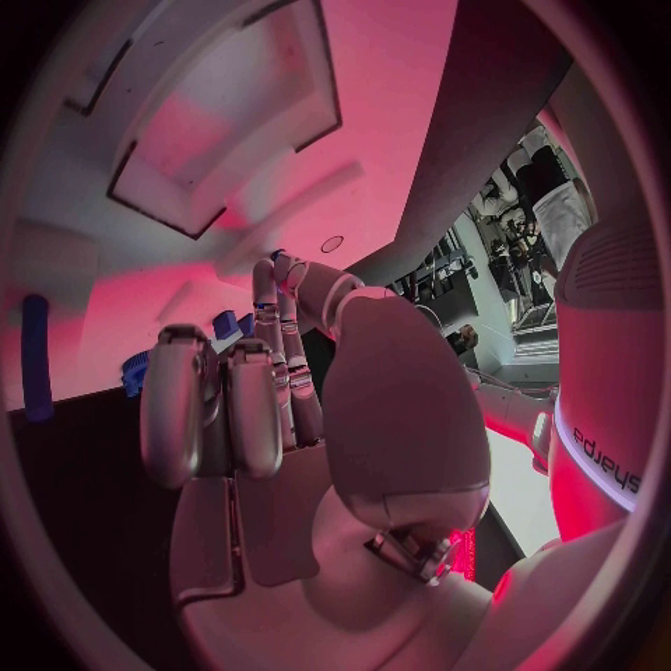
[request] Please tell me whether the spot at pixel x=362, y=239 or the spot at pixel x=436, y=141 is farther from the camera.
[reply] the spot at pixel x=362, y=239
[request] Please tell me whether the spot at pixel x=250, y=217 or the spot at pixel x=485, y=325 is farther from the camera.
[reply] the spot at pixel x=485, y=325
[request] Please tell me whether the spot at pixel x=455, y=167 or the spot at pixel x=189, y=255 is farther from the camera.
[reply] the spot at pixel x=455, y=167
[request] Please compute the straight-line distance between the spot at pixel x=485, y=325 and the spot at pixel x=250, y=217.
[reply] approx. 337.6 cm
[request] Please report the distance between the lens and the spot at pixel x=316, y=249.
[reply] approx. 15.2 cm
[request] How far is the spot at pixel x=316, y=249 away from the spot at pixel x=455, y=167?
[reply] approx. 15.7 cm
